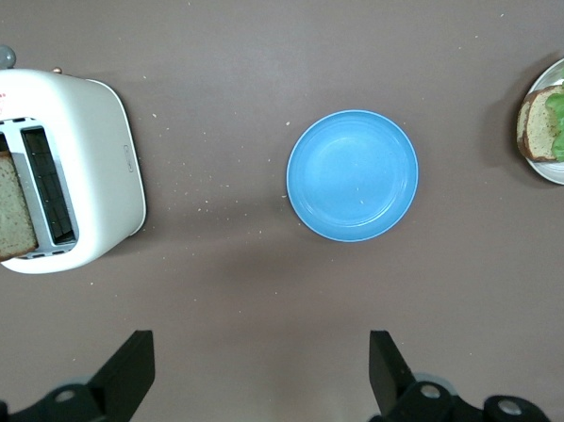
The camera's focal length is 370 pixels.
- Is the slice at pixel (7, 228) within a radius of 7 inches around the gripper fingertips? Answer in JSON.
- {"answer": false}
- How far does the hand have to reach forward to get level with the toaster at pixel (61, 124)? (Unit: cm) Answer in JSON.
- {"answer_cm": 22.5}
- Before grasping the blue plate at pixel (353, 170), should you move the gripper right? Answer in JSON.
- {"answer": true}
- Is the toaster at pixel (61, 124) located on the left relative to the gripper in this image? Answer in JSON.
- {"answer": true}
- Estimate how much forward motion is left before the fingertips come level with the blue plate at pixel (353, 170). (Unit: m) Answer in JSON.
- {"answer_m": 0.404}
